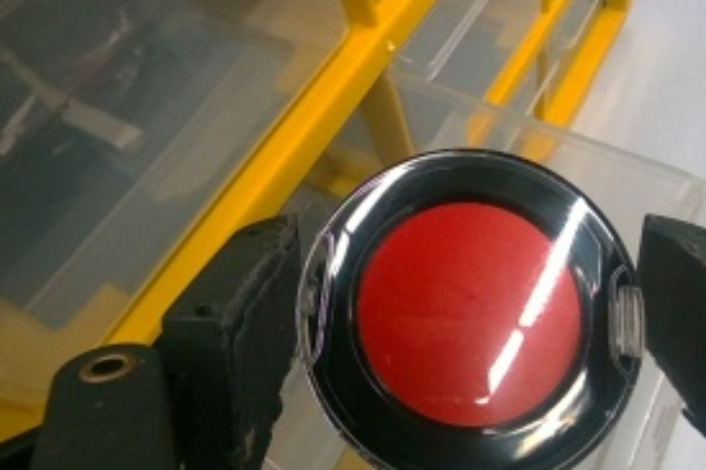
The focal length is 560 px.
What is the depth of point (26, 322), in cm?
10.5
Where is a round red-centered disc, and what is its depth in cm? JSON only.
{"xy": [468, 317], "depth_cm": 8.1}
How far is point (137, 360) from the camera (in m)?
0.066
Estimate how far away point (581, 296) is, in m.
0.084
